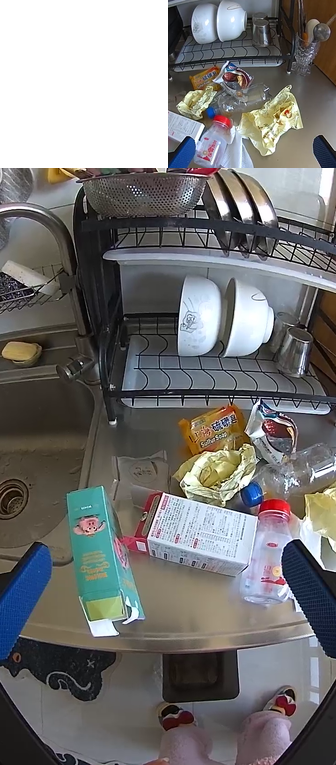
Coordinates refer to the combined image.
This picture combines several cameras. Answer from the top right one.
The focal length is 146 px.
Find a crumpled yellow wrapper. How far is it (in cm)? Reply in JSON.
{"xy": [272, 124], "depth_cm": 28.8}
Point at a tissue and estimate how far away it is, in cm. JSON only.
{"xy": [239, 160], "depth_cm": 29.9}
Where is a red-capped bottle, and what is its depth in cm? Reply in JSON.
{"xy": [212, 143], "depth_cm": 27.5}
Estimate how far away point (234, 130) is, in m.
0.313
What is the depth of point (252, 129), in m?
0.309
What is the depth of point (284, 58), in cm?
37.8
